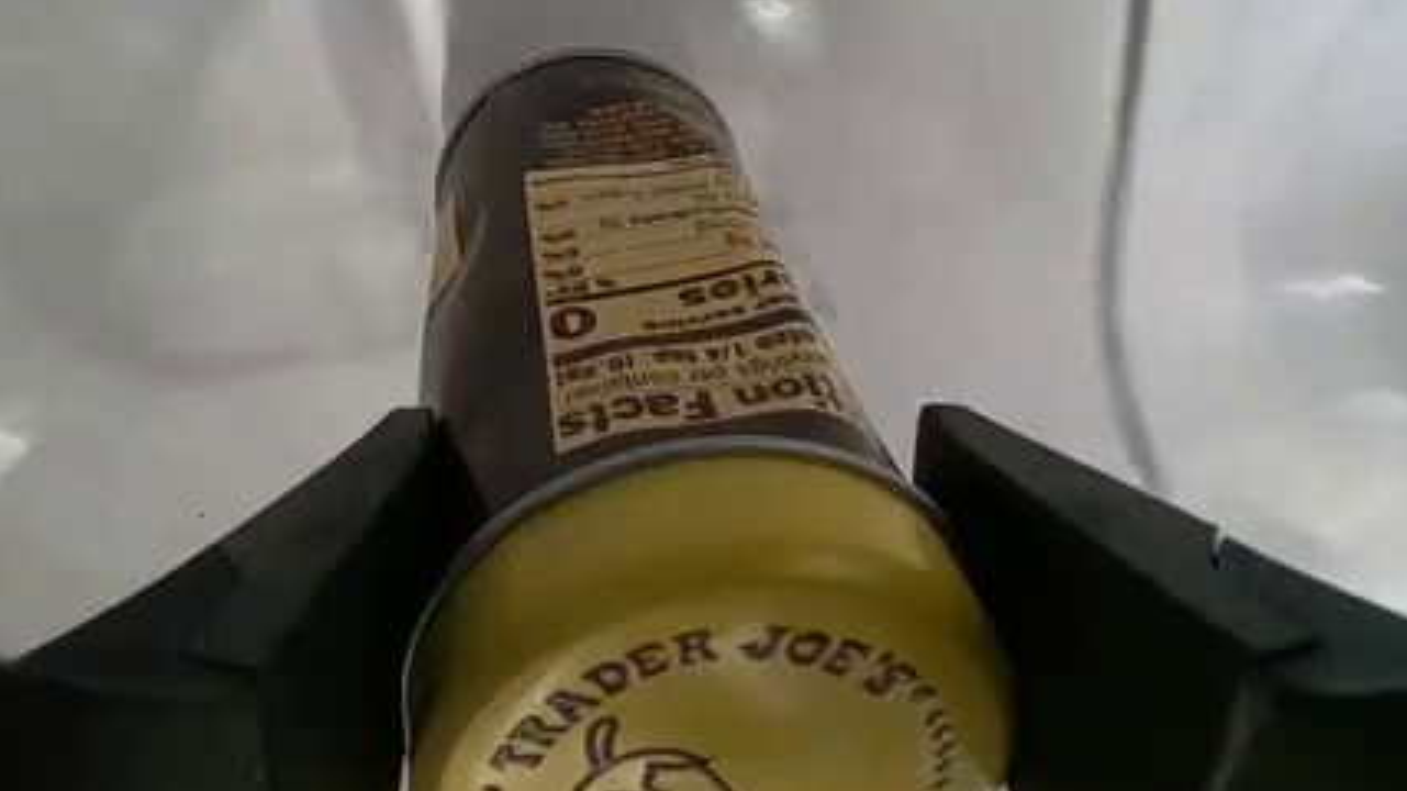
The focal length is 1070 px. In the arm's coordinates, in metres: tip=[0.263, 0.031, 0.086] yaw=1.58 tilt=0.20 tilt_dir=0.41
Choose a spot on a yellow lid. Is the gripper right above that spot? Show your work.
Yellow lid: at (713, 608)
Where the gripper would land: (694, 449)
Gap right in the picture: about -0.005 m
Gap up in the picture: about 0.016 m (measured parallel to the ground, though from here the point appears below the landing spot)
Picture right, in the arm's axes = (cos(yaw), sin(yaw)) = (cos(1.58), sin(1.58)) = (-0.009, 1.000)
Picture up, in the arm's axes = (-sin(yaw), cos(yaw)) = (-1.000, -0.009)
Move = gap right * picture right + gap up * picture up = -0.005 * (-0.009, 1.000) + 0.016 * (-1.000, -0.009) = (-0.016, -0.005) m
New position = tip + move = (0.263, 0.031) + (-0.016, -0.005) = (0.247, 0.026) m
Length of the move = sqrt((-0.016)^2 + (-0.005)^2) = 0.017 m
Lined up (within 0.02 m)? 0.017 < 0.02, so yes
